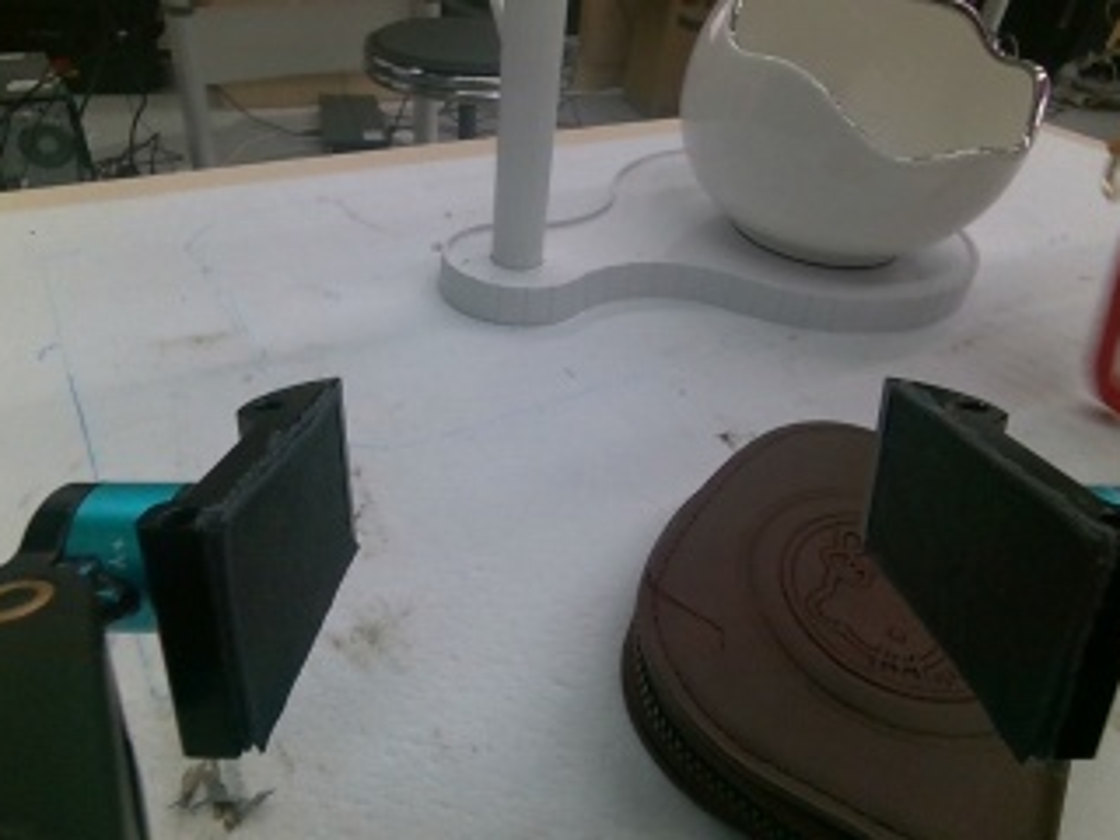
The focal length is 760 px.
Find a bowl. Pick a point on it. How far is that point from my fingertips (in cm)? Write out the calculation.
Where the fingertips would meet: pixel (607, 470), depth ~ 11.4 cm
Bowl: pixel (873, 78), depth ~ 32.8 cm
Forward = object depth - fingertip depth = 32.8 - 11.4 = 21.4 cm
Right of the fingertips ~ 13.4 cm
Down from the fingertips ~ -15.6 cm
Total distance = sqrt(forward**2 + right**2 + down**2) = sqrt(21.4**2 + 13.4**2 + (-15.6)**2) = 29.7 cm
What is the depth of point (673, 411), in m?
0.251
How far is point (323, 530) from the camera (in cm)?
8.9
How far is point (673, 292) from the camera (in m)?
0.309
